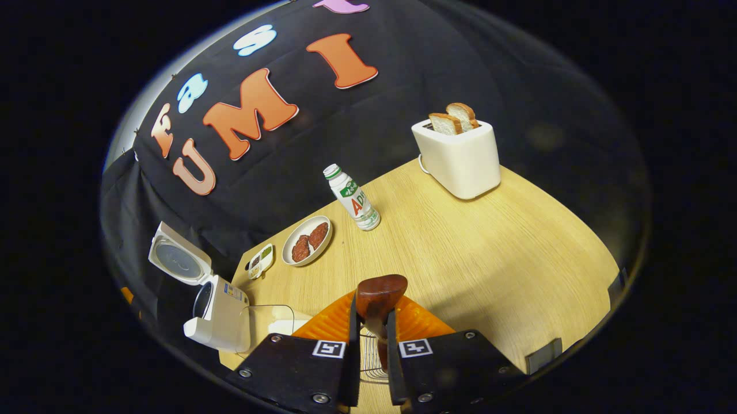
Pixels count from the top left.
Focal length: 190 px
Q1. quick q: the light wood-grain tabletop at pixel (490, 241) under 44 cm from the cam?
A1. Yes.

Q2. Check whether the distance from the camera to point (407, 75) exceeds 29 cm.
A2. Yes.

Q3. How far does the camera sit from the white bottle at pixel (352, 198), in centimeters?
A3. About 39.1 cm.

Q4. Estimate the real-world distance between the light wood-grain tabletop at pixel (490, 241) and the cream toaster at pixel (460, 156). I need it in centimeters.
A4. About 17.1 cm.

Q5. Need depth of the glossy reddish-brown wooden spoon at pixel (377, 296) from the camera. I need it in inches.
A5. The depth is 3.7 in.

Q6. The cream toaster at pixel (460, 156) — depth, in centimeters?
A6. 27.4 cm.

